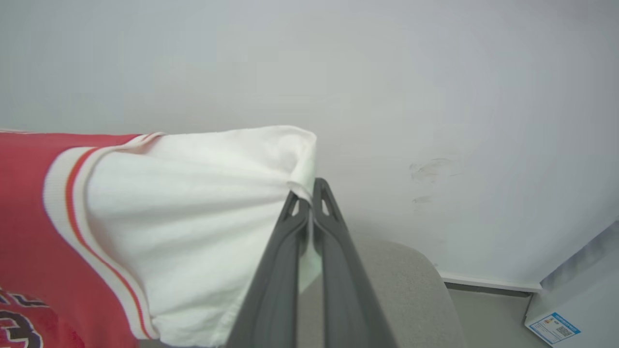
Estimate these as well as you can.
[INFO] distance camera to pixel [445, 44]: 0.390 m.
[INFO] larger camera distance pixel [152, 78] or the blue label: The blue label.
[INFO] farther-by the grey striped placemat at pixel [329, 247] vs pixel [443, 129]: Grey striped placemat not visible.
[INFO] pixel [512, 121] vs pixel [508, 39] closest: Pixel [508, 39].
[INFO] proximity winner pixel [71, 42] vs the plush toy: No plush toy in this image.
